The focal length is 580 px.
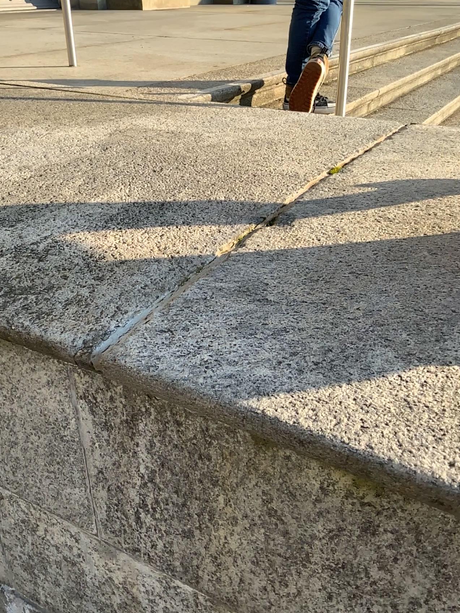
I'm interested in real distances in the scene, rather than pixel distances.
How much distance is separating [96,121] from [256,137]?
51cm

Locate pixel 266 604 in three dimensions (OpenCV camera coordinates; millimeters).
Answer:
(60, 484, 943)

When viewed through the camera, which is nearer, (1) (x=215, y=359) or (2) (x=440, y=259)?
(1) (x=215, y=359)

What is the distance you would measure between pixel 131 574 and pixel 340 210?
80cm

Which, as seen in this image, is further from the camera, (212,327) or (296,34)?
(296,34)

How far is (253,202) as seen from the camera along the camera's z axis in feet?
3.57

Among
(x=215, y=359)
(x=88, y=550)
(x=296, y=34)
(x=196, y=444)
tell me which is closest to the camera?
(x=215, y=359)

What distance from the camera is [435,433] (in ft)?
1.83

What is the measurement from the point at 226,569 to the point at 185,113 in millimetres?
1407

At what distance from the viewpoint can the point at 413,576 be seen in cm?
75

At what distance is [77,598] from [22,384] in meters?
0.60

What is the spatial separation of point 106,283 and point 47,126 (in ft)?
3.30

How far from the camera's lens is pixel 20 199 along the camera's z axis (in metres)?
1.13

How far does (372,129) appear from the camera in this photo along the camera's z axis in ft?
5.36

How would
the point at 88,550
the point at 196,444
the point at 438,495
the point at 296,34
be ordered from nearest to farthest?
the point at 438,495
the point at 196,444
the point at 88,550
the point at 296,34

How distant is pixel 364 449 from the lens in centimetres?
54

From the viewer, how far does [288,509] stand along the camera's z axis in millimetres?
815

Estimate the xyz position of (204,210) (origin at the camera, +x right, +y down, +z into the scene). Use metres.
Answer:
(-0.05, -0.18, 1.06)

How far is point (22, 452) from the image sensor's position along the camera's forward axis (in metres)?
1.14

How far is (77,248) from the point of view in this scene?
0.93 m

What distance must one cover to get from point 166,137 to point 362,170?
0.55 metres

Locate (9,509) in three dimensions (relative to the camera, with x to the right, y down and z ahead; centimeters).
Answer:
(-49, 45, 128)
